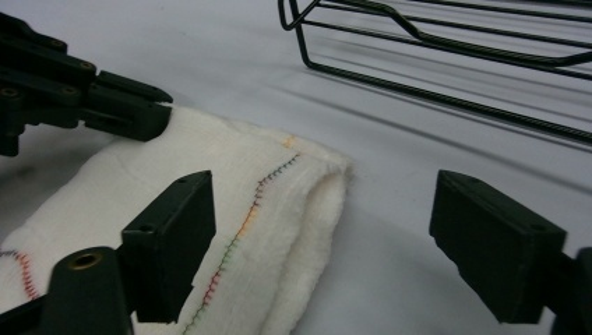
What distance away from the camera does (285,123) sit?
0.579 ft

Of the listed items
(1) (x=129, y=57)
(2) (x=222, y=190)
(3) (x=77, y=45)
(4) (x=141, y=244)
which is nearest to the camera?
(4) (x=141, y=244)

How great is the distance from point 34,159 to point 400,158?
0.23 metres

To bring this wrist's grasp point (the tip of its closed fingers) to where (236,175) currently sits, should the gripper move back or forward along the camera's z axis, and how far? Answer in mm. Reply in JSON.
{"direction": "forward", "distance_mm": 25}

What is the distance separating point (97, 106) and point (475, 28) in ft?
0.74

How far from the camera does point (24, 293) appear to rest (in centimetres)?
12.5

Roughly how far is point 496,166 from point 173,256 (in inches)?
5.47

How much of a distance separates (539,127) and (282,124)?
128mm

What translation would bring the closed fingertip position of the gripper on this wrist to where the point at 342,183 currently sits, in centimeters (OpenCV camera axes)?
(1.1, 0.0, 1.7)

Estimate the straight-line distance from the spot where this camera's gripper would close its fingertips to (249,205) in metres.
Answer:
0.03

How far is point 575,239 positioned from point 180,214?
14.1cm

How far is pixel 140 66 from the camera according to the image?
9.51 inches

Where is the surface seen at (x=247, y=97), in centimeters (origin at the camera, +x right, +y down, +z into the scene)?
(-3.1, -4.5, 19.6)

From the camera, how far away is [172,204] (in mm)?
73

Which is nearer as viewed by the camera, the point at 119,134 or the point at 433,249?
the point at 433,249

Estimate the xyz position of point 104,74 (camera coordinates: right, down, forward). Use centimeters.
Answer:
(-10.5, -5.1, 16.5)

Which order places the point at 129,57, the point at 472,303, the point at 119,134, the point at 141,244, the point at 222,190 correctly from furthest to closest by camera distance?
1. the point at 129,57
2. the point at 119,134
3. the point at 222,190
4. the point at 472,303
5. the point at 141,244

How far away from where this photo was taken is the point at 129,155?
0.16m

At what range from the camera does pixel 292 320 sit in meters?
0.11

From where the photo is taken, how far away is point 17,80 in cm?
13.5

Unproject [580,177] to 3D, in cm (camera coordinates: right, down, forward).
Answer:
(12.0, 0.5, 12.7)

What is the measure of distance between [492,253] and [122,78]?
18.8 cm

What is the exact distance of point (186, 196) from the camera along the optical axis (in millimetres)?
77

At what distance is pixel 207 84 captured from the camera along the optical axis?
0.695 ft

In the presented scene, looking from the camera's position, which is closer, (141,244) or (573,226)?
(141,244)

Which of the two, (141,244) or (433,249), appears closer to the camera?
(141,244)

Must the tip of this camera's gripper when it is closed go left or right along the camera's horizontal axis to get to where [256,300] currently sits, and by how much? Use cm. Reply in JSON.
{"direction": "left", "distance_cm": 2.3}
